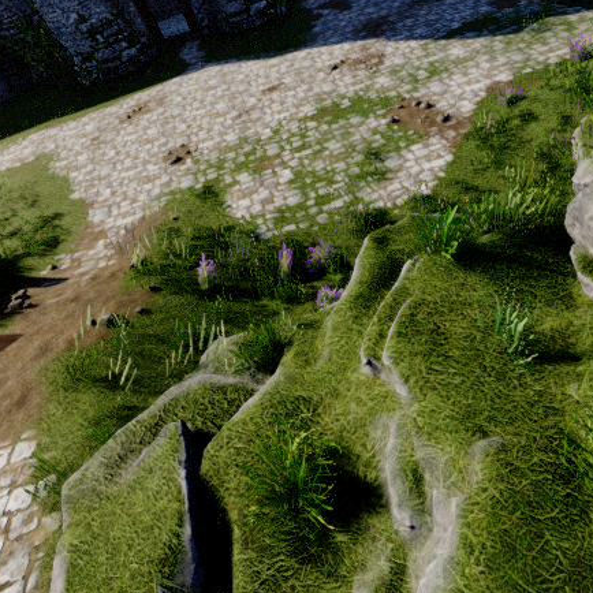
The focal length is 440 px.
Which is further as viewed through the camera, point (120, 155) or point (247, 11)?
point (247, 11)

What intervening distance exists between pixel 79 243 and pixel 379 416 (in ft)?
36.2

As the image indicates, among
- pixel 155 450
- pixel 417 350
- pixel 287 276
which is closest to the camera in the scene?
pixel 417 350

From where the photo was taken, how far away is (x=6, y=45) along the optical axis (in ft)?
79.2

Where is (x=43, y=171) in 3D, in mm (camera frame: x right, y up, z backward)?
(-9540, 4787, -16524)

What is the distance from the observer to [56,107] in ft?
71.8

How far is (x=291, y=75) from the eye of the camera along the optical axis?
53.4ft

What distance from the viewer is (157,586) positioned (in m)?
4.12

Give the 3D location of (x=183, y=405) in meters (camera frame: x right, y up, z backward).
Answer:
(-1.37, -1.30, -5.63)

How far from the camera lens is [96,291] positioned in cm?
953

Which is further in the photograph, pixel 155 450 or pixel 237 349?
pixel 237 349

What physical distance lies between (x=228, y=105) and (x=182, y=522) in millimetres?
15026

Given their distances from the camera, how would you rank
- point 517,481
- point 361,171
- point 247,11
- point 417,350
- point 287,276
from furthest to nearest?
1. point 247,11
2. point 361,171
3. point 287,276
4. point 417,350
5. point 517,481

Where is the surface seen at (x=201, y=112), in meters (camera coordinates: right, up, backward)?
(-3.62, 7.08, -16.24)

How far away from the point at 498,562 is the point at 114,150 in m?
16.9

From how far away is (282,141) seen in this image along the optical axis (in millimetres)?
13290

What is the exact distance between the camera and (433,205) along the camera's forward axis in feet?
31.7

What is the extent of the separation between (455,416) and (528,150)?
8410mm

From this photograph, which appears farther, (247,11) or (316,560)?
(247,11)

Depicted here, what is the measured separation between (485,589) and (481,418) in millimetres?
1256

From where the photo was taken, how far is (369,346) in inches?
188

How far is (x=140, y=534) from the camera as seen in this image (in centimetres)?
445

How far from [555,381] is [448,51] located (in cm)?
1407
